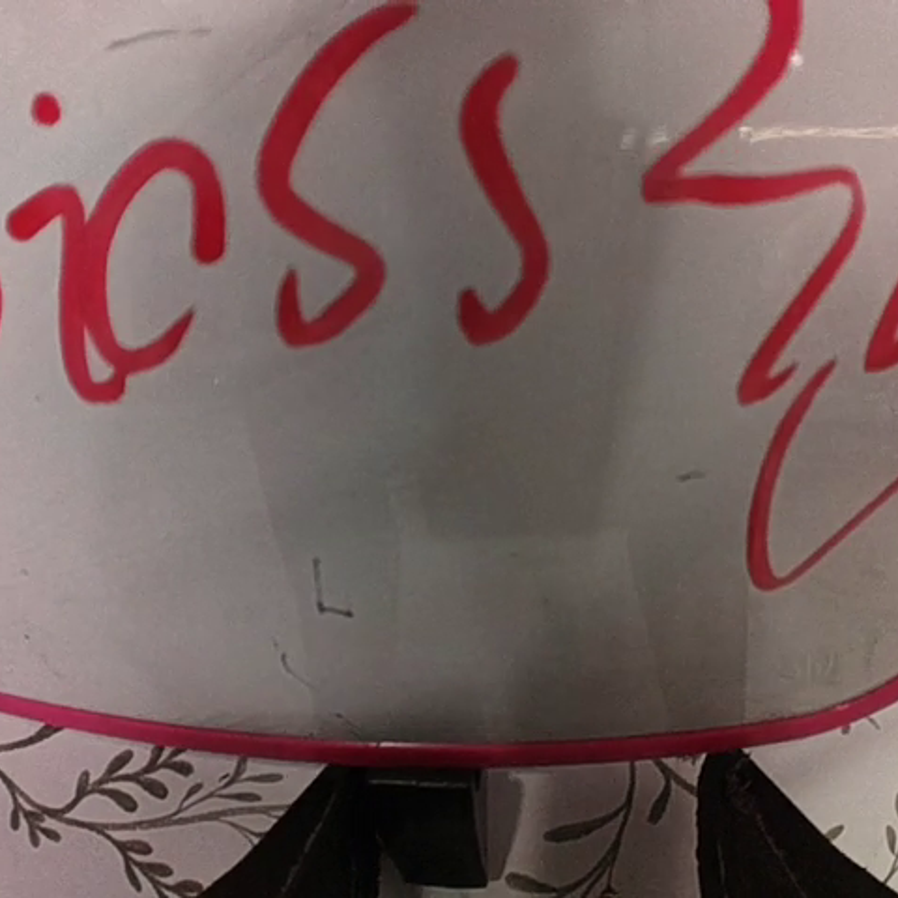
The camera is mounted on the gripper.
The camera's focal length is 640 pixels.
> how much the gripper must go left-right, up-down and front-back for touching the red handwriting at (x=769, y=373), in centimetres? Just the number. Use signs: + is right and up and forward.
+1.8, +7.2, -1.6
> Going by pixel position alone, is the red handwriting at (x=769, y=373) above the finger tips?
yes
